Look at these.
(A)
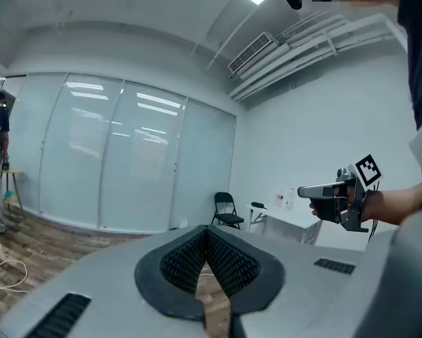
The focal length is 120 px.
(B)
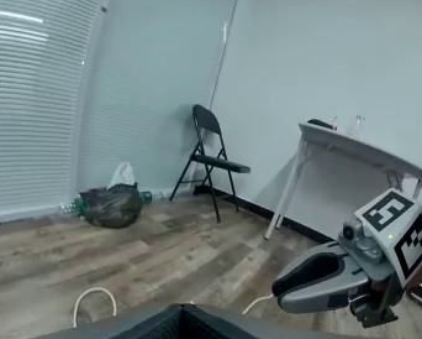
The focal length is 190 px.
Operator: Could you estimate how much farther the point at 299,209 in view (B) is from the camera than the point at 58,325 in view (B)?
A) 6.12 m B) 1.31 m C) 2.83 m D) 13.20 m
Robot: B)
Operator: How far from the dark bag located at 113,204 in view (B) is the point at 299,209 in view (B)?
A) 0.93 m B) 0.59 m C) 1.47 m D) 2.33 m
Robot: C)
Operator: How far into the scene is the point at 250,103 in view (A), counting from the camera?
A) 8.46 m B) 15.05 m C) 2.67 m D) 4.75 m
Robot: C)
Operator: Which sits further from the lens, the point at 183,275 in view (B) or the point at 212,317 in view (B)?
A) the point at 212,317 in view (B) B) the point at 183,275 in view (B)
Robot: B)
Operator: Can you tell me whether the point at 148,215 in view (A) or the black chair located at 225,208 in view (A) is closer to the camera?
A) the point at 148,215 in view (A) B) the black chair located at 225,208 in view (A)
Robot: A)
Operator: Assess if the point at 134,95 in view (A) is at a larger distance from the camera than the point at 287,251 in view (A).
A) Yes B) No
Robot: A)
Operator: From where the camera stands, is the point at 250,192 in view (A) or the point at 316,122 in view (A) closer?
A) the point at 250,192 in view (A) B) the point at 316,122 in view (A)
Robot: B)
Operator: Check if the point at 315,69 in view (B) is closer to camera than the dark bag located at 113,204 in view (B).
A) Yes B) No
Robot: B)
